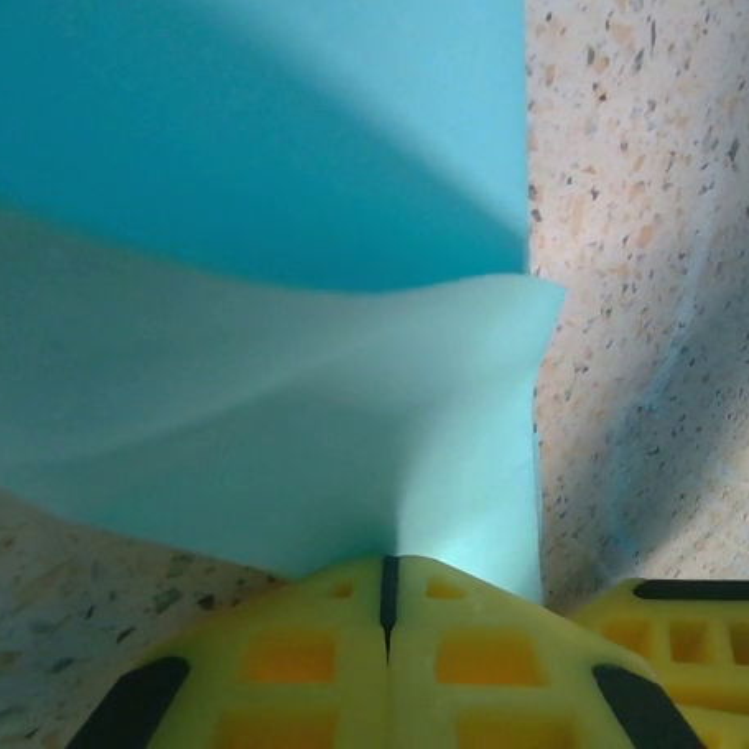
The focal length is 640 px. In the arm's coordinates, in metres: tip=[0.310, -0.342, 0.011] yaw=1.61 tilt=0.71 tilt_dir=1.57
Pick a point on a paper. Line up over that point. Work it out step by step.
Paper: pixel (265, 361)
Going straight down, the gripper lands at: (378, 578)
Gap right in the picture ≈ -0.015 m
Gap up in the picture ≈ 0.043 m
Picture right, in the arm's axes = (cos(yaw), sin(yaw)) = (cos(1.61), sin(1.61)) = (-0.039, 0.999)
Picture up, in the arm's axes = (-sin(yaw), cos(yaw)) = (-0.999, -0.039)
Move = gap right × picture right + gap up × picture up = -0.015 × (-0.039, 0.999) + 0.043 × (-0.999, -0.039) = (-0.042, -0.017) m
Goal = tip + move = (0.310, -0.342) + (-0.042, -0.017) = (0.268, -0.359) m
Length of the move = √((-0.042)² + (-0.017)²) = 0.045 m
Already lined up (within 0.02 m)? 0.045 ≥ 0.02, so no
